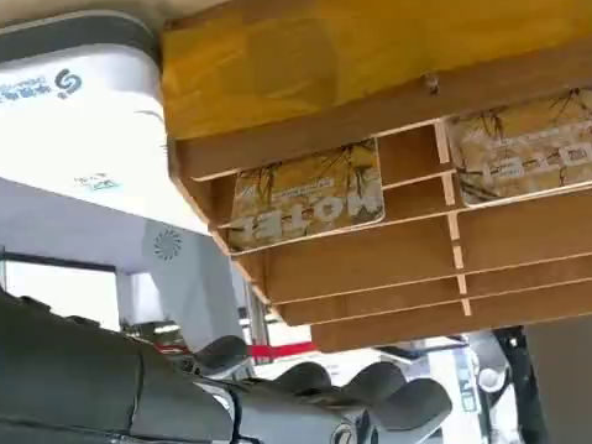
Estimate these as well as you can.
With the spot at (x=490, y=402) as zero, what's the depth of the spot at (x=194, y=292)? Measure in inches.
-12.8
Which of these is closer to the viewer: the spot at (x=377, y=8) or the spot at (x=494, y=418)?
spot at (x=377, y=8)
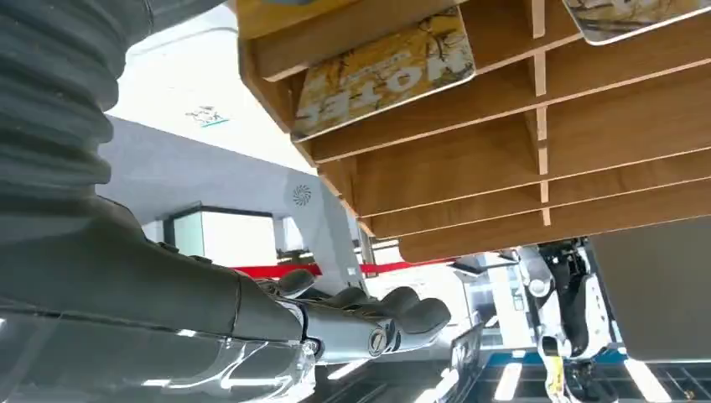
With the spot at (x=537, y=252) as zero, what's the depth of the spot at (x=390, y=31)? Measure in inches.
-67.3
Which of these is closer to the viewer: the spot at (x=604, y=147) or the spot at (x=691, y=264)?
spot at (x=604, y=147)
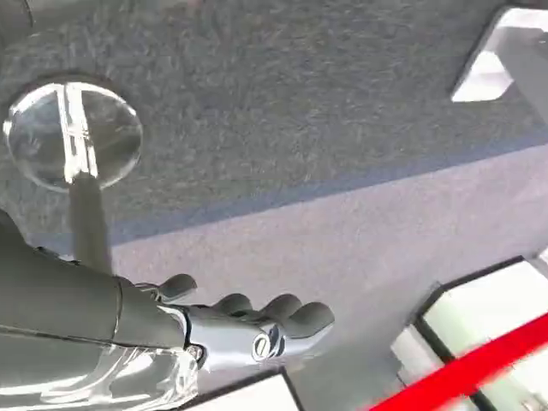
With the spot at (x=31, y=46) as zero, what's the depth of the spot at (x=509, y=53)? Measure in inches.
25.2
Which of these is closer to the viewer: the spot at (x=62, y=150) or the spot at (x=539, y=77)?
spot at (x=62, y=150)
